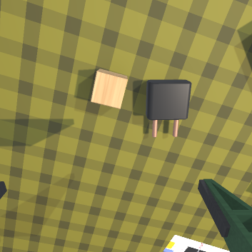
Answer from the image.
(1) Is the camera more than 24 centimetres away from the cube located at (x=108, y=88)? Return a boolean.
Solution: false
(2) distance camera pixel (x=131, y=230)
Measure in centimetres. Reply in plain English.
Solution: Relative to the camera, pixel (x=131, y=230) sits at a depth of 22.9 centimetres.
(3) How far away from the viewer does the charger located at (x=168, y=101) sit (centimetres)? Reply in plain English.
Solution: From the viewpoint of this photo, the charger located at (x=168, y=101) is 15.4 centimetres away.
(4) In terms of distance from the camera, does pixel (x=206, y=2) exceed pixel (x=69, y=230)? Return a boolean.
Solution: false
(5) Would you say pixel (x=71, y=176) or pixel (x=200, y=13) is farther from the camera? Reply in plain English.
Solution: Measured from the camera, the farther of pixel (x=71, y=176) and pixel (x=200, y=13) is pixel (x=71, y=176).
